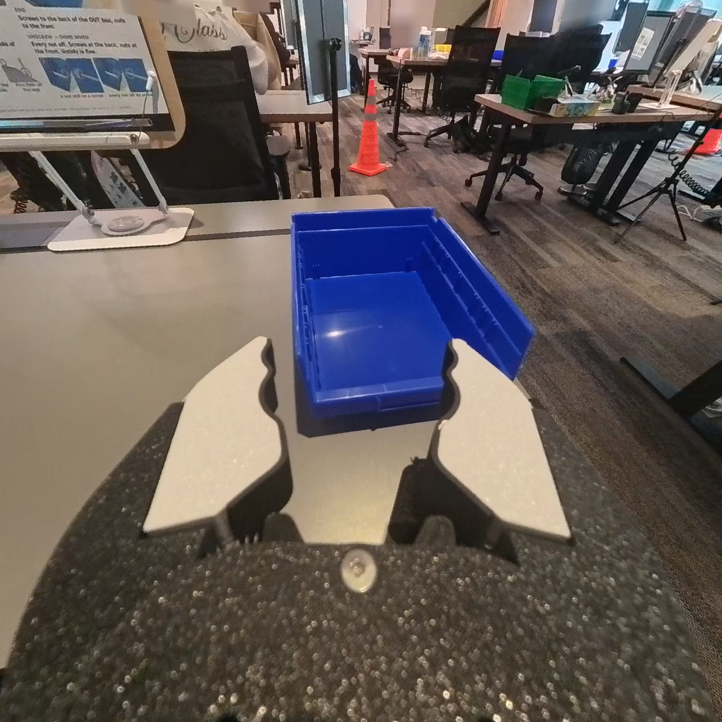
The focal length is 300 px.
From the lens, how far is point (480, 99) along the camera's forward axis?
2.110m

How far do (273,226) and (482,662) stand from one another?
695 mm

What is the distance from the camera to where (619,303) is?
5.628 feet

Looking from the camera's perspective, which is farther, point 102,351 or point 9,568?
point 102,351

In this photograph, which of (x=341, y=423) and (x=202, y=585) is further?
(x=341, y=423)

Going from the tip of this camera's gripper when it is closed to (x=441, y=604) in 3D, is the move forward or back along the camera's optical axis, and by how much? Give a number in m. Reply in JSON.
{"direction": "back", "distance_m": 0.098}

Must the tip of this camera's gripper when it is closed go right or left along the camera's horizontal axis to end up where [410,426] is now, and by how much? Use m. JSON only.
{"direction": "right", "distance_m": 0.052}

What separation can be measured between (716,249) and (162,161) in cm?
343.9

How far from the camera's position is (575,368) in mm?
1381

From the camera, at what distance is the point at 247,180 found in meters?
1.128

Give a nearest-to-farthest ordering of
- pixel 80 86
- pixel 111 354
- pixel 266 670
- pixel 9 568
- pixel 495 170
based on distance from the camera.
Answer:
pixel 266 670, pixel 9 568, pixel 111 354, pixel 80 86, pixel 495 170

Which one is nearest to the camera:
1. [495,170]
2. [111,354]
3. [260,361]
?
[260,361]

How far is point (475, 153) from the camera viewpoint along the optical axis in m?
3.700

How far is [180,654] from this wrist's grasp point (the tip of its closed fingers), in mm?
117

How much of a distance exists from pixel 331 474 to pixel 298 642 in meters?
0.254

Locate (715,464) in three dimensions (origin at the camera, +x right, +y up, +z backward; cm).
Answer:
(127.3, -37.1, -108.9)

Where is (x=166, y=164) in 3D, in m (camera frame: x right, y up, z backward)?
(-0.664, 0.671, -1.035)

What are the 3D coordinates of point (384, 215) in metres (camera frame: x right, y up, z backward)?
(0.036, 0.216, -0.451)

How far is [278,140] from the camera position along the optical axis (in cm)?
130.4

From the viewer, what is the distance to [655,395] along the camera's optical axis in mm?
1291

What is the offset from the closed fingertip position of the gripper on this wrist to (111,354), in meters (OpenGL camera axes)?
(-0.312, -0.001, -0.234)

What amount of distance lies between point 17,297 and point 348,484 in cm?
56.2

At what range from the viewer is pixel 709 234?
92.65 inches

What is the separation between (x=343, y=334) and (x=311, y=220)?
0.174 meters

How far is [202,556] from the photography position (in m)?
0.055

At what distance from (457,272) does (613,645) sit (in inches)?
15.42

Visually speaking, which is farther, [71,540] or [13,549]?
[13,549]
